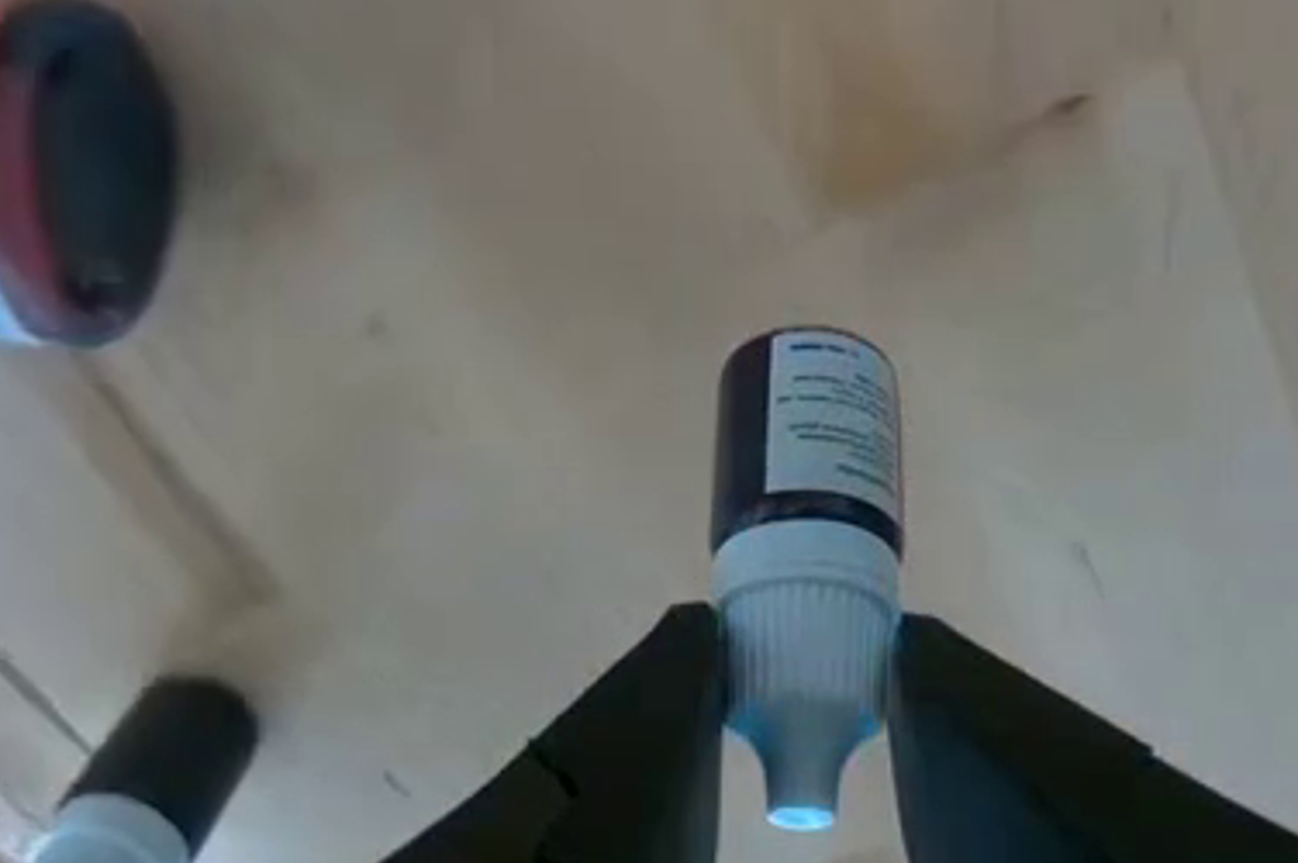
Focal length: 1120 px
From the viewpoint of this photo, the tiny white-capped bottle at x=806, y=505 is 11 centimetres away.
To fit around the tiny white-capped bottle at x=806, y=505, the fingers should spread 2 centimetres.
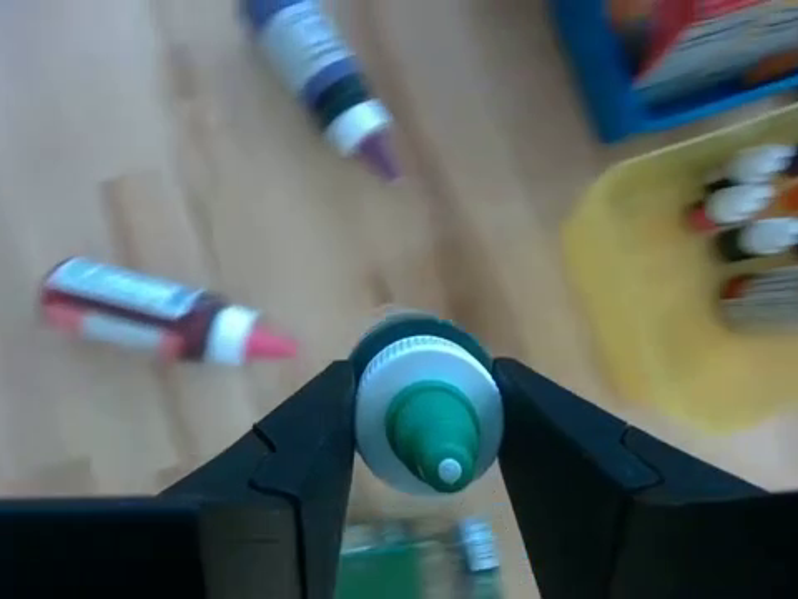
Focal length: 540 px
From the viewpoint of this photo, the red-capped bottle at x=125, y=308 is 25 centimetres away.
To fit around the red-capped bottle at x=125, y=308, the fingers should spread 4 centimetres.
